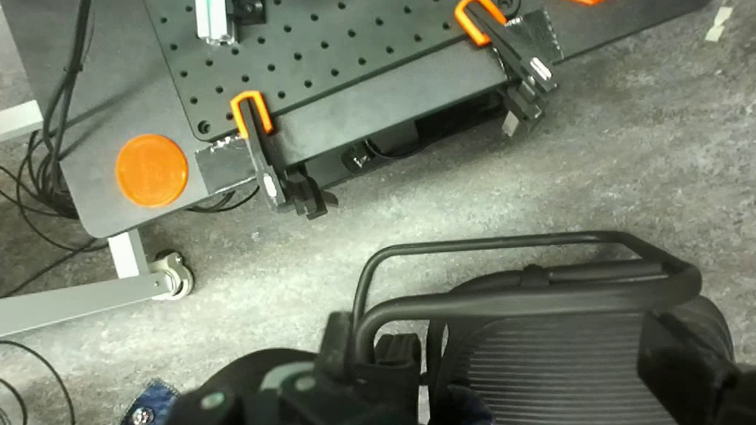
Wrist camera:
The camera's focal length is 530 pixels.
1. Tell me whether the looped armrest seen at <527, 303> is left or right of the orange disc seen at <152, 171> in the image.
right
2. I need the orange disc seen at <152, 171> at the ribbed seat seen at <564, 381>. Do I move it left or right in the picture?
right
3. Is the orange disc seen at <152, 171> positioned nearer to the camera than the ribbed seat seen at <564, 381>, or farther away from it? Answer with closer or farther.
closer
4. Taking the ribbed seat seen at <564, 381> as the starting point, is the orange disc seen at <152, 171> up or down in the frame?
up
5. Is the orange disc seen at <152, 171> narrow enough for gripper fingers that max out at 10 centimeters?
yes
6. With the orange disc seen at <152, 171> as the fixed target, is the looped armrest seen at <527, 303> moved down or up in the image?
up
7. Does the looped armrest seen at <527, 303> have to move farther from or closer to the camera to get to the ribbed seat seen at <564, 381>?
farther
